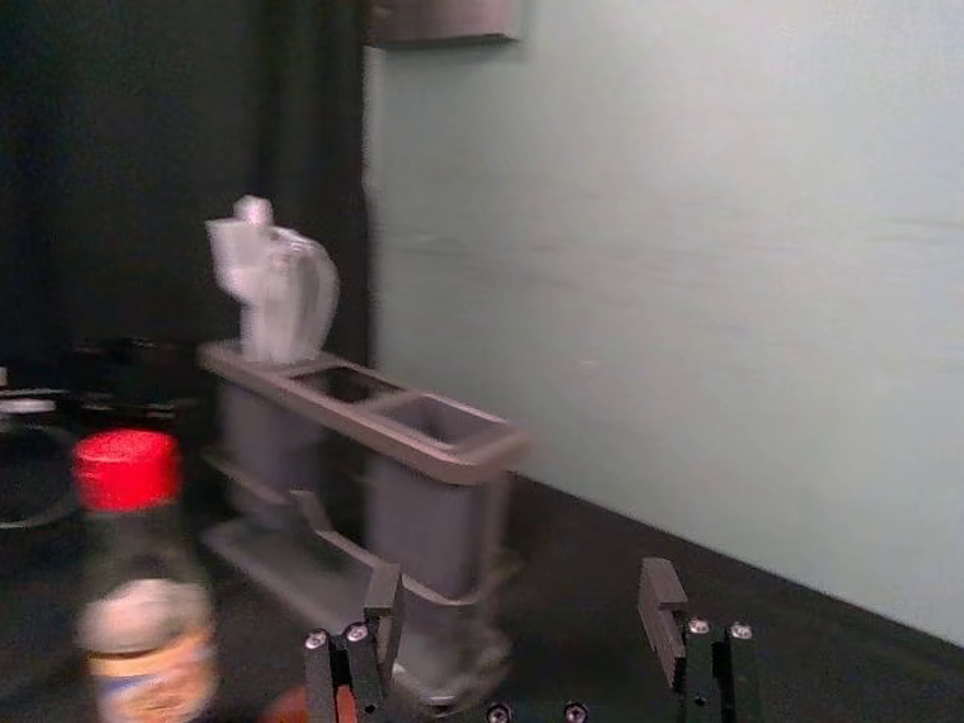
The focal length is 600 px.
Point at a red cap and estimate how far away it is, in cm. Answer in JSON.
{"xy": [125, 467], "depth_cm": 22.6}
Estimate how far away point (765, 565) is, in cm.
79.1
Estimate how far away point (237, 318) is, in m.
0.99
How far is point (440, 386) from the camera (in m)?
1.05
